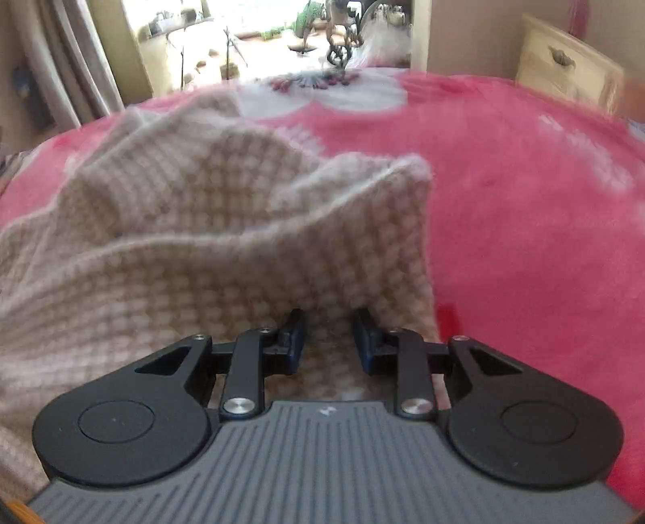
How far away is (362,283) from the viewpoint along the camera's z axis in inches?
4.79

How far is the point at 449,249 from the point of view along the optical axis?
18.3 centimetres

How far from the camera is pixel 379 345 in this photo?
97 millimetres

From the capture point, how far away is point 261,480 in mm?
39

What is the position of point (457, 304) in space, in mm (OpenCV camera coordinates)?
(71, 24, 158)

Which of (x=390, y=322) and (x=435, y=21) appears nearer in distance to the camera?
(x=390, y=322)

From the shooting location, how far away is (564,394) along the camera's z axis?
51 mm

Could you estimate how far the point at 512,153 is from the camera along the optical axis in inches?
10.01

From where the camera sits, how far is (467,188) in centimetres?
22.1

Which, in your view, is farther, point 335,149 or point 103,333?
point 335,149

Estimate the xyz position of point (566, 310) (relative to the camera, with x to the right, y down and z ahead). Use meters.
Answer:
(0.149, 0.030, 0.145)

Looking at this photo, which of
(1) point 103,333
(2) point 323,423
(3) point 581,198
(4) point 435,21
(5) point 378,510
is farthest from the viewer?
(4) point 435,21

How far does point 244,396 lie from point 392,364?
4.9cm

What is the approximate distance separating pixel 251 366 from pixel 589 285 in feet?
0.718

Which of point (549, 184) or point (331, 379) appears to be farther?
point (549, 184)

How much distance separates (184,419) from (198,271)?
0.082 m

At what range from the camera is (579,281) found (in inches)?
6.20

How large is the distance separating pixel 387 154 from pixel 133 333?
0.237m

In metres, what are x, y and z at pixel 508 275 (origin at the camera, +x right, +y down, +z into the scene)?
(0.112, 0.008, 0.167)

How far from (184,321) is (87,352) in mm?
55

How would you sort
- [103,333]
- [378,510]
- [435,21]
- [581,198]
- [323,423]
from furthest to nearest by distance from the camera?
[435,21]
[581,198]
[103,333]
[323,423]
[378,510]

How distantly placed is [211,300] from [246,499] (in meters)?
0.101

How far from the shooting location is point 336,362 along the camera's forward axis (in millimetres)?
121
